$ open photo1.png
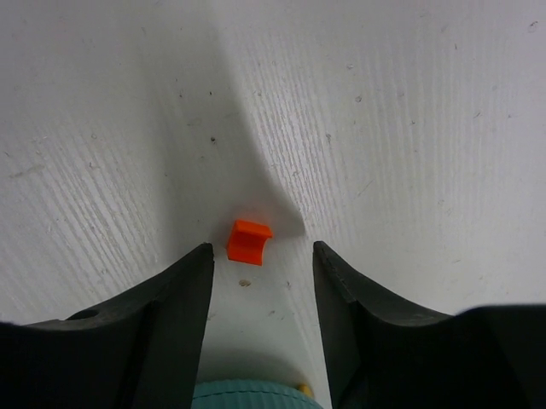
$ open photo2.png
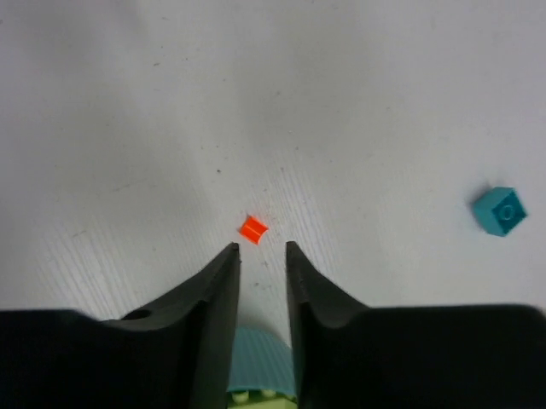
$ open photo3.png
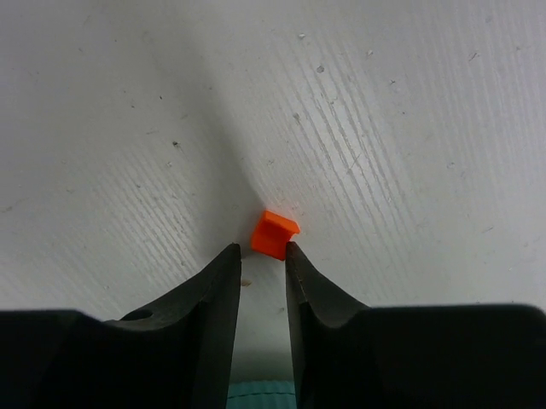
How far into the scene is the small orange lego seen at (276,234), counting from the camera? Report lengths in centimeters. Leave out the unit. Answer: 14.4
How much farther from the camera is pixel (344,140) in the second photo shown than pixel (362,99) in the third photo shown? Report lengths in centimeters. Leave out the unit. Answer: 13.8
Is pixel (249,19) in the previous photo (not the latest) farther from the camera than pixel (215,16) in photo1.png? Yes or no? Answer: yes
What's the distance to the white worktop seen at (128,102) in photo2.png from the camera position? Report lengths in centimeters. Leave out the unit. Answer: 23.0
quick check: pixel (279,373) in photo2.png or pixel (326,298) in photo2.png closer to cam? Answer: pixel (326,298) in photo2.png
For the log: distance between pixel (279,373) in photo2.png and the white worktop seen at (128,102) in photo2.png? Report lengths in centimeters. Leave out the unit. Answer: 20.1
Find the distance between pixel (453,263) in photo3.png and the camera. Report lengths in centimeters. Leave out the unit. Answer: 16.8
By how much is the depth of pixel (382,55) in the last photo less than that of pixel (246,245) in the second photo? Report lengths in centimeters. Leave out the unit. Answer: 13.4
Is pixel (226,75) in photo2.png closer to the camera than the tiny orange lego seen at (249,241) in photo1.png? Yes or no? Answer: no
